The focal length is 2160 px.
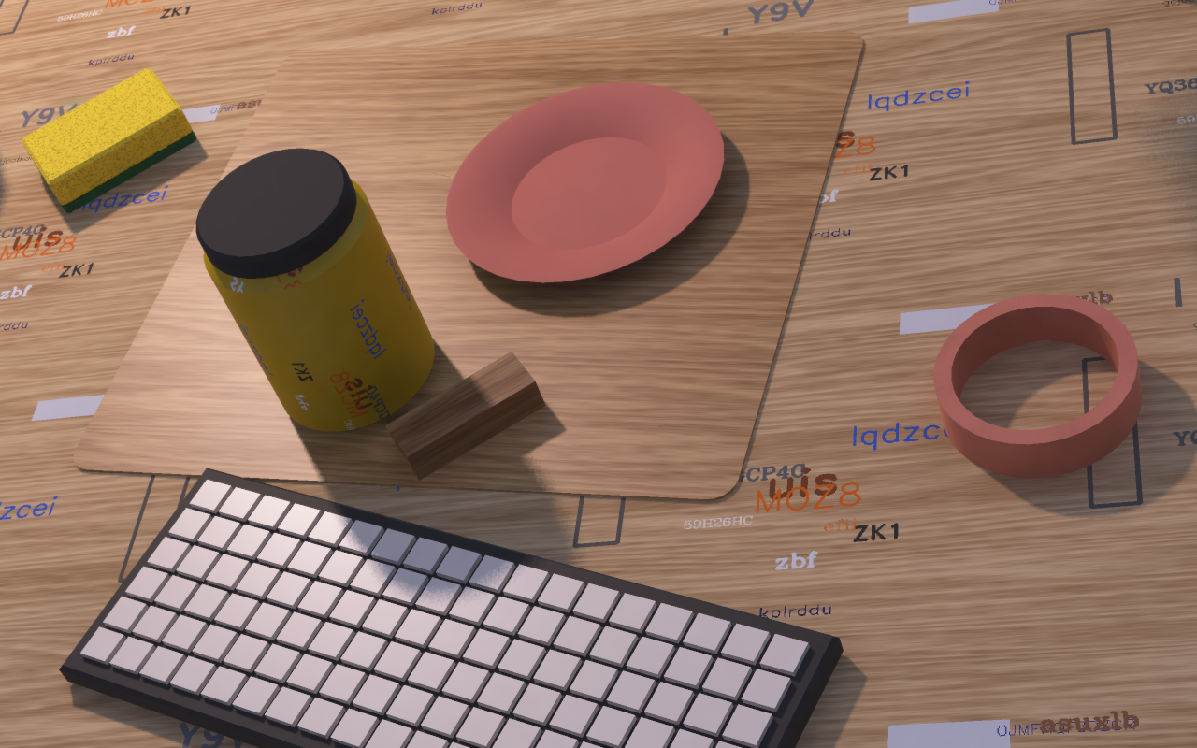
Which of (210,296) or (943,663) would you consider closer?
(943,663)

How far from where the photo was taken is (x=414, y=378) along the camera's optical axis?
1.104 m

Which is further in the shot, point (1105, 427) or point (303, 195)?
point (303, 195)

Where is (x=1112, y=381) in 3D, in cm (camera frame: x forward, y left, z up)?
(100.1, -23.9, -0.3)

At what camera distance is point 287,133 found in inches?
51.10

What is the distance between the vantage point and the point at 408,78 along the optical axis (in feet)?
4.275

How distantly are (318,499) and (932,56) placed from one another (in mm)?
419

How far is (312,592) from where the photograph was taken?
40.23 inches

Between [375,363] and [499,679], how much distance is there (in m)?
0.198

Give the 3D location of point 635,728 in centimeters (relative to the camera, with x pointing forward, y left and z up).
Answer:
(92.0, -1.6, -15.1)

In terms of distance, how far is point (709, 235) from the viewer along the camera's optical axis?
1.138m

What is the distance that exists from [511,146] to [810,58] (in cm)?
17.5

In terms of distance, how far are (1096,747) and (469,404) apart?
359 millimetres

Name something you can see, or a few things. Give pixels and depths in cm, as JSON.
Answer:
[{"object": "block", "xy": [466, 415], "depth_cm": 106.9}, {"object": "plate", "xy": [584, 182], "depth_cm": 118.7}]

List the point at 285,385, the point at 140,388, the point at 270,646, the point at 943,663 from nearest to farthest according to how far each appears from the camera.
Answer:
the point at 943,663
the point at 270,646
the point at 285,385
the point at 140,388

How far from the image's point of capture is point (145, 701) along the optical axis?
101.4cm

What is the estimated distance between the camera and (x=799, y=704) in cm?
91.0

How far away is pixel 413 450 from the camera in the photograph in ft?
3.487
